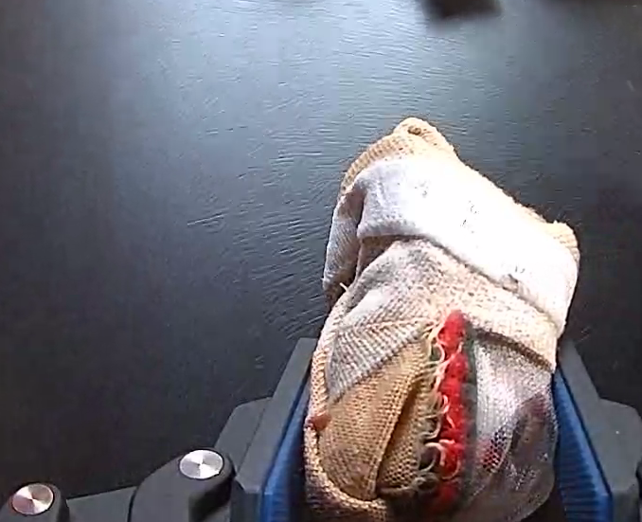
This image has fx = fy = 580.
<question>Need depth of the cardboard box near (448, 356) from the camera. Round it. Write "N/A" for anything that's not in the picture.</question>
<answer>N/A</answer>
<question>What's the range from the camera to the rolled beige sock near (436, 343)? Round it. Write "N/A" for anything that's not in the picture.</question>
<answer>around 9 cm</answer>
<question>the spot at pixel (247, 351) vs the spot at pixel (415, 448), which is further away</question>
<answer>the spot at pixel (247, 351)</answer>
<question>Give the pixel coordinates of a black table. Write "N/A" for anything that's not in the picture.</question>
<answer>(115, 125)</answer>
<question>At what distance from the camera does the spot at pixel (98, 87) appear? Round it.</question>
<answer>around 18 cm</answer>
